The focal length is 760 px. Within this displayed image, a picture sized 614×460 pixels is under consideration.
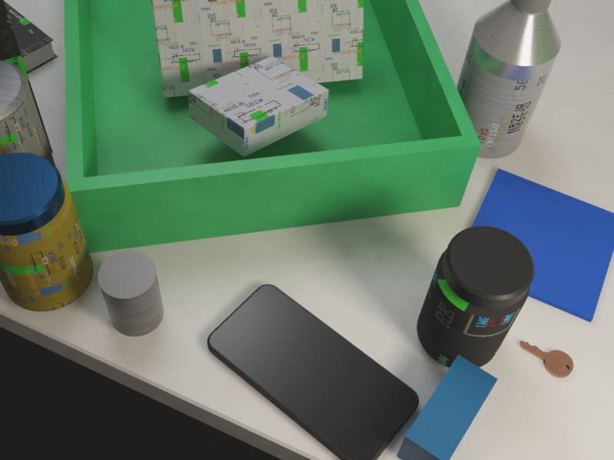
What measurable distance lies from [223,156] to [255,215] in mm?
83

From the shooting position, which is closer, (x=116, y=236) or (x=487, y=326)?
(x=487, y=326)

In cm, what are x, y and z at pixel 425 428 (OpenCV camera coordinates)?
(7.4, 12.4, 47.3)

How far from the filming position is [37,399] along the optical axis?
1283mm

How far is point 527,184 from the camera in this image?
0.637 meters

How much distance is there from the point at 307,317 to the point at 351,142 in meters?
0.180

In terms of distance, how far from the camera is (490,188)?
2.074 feet

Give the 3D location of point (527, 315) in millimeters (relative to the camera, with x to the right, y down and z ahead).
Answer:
(165, 64, 567)

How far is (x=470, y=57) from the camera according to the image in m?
0.601

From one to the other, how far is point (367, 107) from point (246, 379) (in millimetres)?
285

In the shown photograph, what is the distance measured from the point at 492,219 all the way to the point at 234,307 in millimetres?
221

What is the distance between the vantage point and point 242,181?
1.786 ft

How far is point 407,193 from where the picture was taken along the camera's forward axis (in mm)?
596

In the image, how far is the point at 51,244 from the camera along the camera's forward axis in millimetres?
487

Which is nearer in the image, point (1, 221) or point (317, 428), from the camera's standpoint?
point (1, 221)

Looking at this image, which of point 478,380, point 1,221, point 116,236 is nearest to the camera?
point 1,221

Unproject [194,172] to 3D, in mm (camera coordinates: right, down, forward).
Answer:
(-79, -41, 534)

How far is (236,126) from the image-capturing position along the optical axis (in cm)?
57.2

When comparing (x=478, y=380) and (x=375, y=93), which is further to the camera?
(x=375, y=93)

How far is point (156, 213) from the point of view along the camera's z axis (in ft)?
1.822

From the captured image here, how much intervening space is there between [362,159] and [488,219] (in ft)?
0.429

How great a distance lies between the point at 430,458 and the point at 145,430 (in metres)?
0.887

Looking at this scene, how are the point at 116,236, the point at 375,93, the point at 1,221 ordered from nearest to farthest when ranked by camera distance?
the point at 1,221 < the point at 116,236 < the point at 375,93
